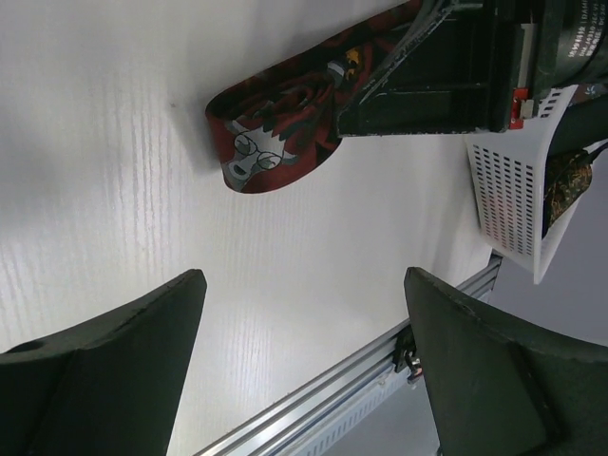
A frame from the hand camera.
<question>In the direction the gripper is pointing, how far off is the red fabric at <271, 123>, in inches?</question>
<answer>Approx. 3.3 inches</answer>
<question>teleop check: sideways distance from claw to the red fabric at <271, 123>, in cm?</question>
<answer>1.5 centimetres left</answer>
